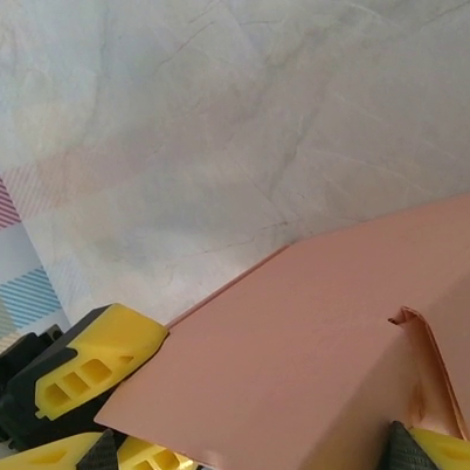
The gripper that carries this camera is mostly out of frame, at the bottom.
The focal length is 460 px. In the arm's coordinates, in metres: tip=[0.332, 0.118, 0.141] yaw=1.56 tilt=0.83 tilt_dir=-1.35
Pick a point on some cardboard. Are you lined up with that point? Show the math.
Cardboard: at (439, 316)
Spot straight below the gripper: (252, 453)
Error right in the picture ~ 0.014 m
Error up in the picture ~ 0.020 m
Picture right, in the arm's axes = (cos(yaw), sin(yaw)) = (cos(1.56), sin(1.56)) = (0.011, 1.000)
Picture up, in the arm's axes = (-sin(yaw), cos(yaw)) = (-1.000, 0.011)
Move = error right * picture right + error up * picture up = 0.014 * (0.011, 1.000) + 0.020 * (-1.000, 0.011) = (-0.020, 0.014) m
Target = tip + move = (0.332, 0.118) + (-0.020, 0.014) = (0.312, 0.132) m
Distance to move = sqrt((-0.020)**2 + 0.014**2) = 0.024 m
Lined up (within 0.02 m)? 0.024 >= 0.02, so no
